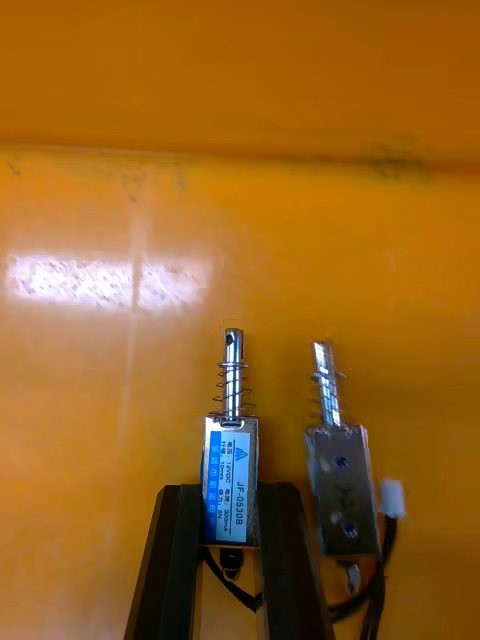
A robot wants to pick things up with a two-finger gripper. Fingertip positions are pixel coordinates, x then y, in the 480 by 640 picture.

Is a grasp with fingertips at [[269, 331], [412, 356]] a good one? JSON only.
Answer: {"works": false, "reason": "misses"}

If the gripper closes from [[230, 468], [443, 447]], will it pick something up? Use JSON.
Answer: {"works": true}

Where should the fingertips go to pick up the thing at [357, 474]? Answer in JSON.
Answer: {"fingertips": [[267, 460], [405, 456]]}

